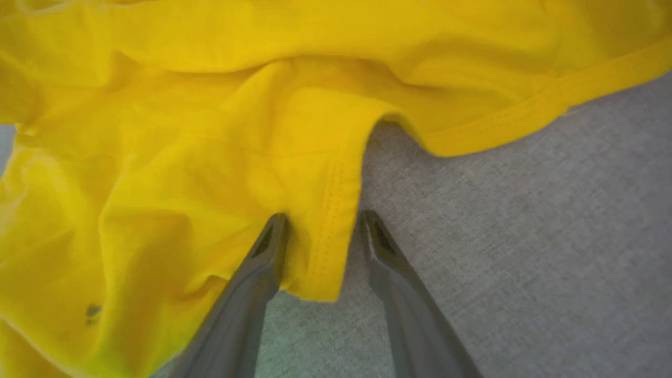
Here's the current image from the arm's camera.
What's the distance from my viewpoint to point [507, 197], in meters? 0.092 meters
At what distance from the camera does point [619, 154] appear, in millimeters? 87 millimeters
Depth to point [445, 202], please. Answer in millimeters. 93 millimeters
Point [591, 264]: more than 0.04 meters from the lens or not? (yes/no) yes
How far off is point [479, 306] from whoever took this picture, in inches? 3.4 inches
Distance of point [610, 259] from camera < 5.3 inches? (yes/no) yes
